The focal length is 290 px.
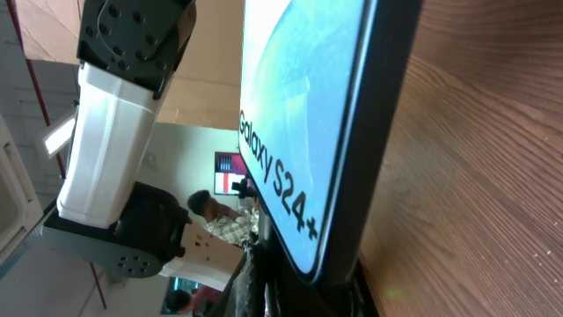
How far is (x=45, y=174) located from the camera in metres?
3.045

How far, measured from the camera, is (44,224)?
0.902ft

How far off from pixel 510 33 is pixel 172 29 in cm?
29.4

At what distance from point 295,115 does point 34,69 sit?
139.77 inches

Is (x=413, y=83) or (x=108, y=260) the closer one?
(x=108, y=260)

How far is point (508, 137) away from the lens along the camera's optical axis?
253 mm

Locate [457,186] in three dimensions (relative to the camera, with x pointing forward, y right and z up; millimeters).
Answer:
(307, 194, -32)

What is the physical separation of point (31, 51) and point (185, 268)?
32.14 inches

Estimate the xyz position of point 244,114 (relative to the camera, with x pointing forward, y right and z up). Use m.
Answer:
(0.101, -0.012, 0.015)

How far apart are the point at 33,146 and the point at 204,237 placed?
3488 mm

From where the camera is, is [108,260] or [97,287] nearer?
[108,260]

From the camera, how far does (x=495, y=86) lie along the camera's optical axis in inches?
10.70

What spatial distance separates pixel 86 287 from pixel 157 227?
4.166 metres

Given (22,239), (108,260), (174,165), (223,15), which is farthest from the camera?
(174,165)

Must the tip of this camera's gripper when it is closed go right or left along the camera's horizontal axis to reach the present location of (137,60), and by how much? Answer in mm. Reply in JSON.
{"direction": "left", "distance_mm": 95}

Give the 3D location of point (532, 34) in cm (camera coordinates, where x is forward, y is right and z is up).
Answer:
(24.1, 21.5, 10.4)

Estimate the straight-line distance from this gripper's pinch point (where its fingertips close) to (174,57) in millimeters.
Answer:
172

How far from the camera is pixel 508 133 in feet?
0.832

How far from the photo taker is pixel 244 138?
0.104 m

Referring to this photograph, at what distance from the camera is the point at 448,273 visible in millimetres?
311

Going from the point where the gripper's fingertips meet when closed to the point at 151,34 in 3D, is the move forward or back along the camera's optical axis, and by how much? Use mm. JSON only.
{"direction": "forward", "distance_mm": 81}

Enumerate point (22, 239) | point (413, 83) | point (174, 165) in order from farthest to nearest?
point (174, 165)
point (22, 239)
point (413, 83)

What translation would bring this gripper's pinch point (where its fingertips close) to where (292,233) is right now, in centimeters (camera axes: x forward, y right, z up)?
(-3.7, 0.3, 1.9)

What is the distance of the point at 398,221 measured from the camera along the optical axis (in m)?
0.412

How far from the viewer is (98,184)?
26.3 centimetres

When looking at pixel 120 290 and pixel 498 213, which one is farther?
pixel 120 290

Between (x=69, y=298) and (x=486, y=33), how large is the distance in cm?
430.1
